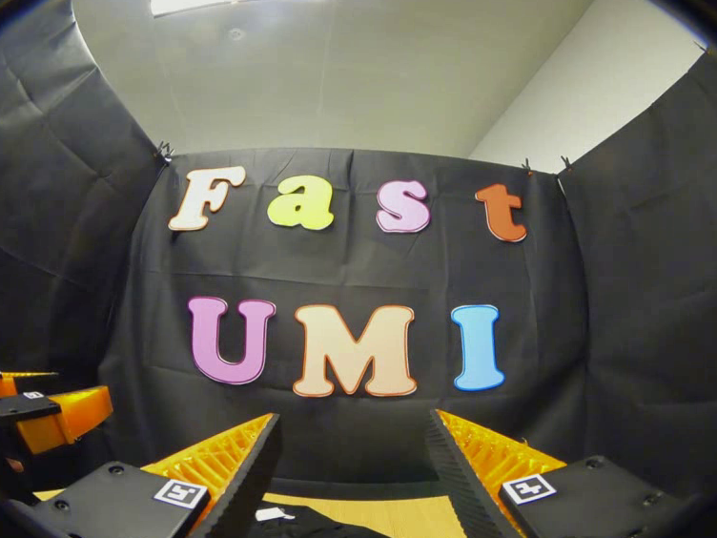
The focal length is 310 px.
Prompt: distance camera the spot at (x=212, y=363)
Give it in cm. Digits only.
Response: 41.1

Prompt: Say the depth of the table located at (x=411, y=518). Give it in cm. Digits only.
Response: 31.5

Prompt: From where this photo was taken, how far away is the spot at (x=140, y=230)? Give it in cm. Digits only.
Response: 43.6

